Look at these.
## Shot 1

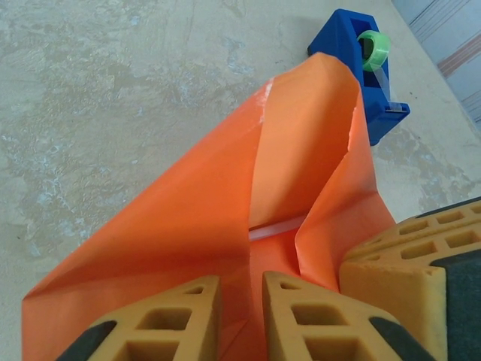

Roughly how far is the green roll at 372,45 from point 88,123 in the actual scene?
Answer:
About 30.9 centimetres
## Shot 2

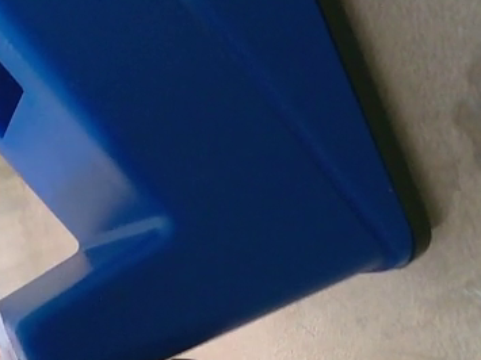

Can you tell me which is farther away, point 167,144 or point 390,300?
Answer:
Point 390,300
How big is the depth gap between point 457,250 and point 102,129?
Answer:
About 2.3 centimetres
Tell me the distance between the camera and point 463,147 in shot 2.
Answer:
About 8.6 centimetres
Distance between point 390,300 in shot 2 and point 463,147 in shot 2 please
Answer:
About 3.8 centimetres
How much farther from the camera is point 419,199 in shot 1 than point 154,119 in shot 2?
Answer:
29.2 centimetres
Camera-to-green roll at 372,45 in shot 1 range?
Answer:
About 32.6 centimetres
